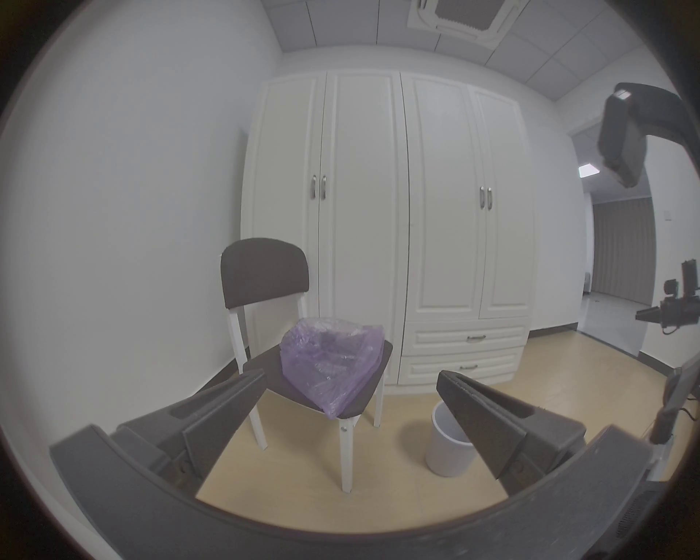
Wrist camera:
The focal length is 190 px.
Distance of point x=349, y=260 from the lens? Answer: 82.6 cm
Depth to point x=391, y=318, please. Answer: 85.5 cm
What's the depth to point x=281, y=236? Answer: 82.4 cm
What distance is point x=186, y=228 from the camera at? Answer: 69.1 cm
Tell me if point x=410, y=355 is beyond 180 cm from the camera. Answer: No
depth of point x=504, y=230 Answer: 76.7 cm
How much distance separates the camera from point x=455, y=247? Answer: 79.4 cm
